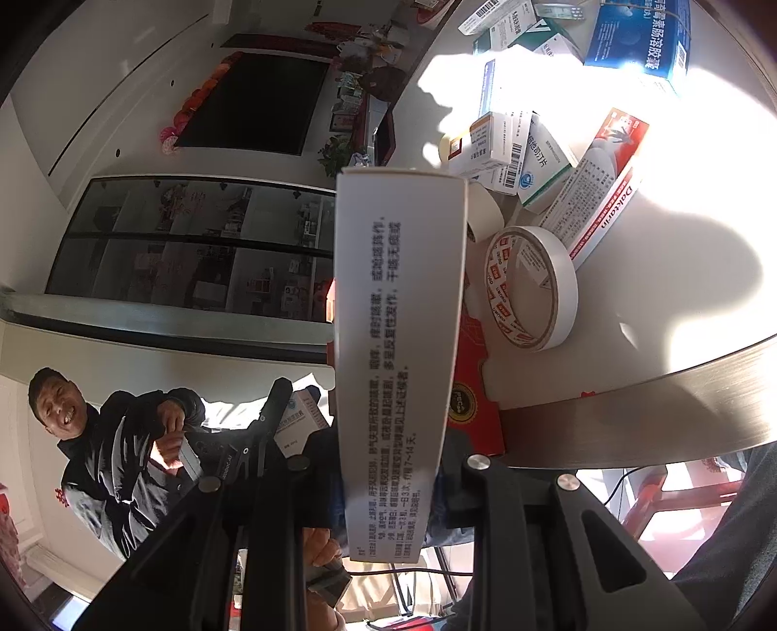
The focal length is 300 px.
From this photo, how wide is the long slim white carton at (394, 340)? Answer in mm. 27 mm
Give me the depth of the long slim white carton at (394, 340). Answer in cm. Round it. 6 cm
